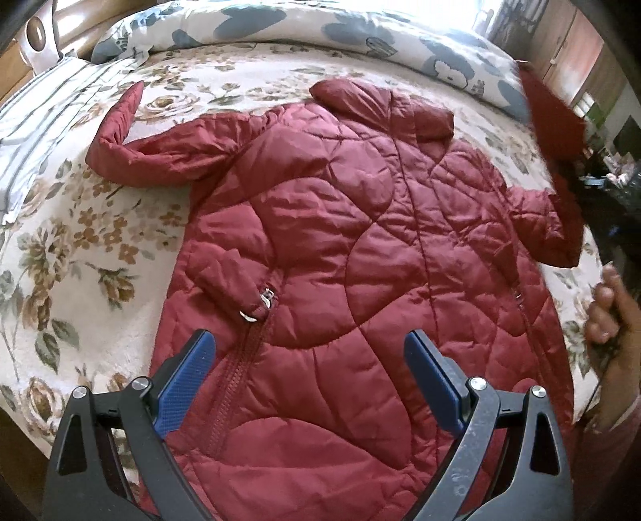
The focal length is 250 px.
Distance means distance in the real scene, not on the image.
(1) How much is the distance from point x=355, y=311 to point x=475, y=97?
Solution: 94.7 cm
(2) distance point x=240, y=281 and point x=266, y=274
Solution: 2.6 cm
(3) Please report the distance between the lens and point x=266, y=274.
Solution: 19.9 cm
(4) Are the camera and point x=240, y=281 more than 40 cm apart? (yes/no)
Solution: no
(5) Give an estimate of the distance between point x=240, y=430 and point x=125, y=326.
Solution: 15.0 cm
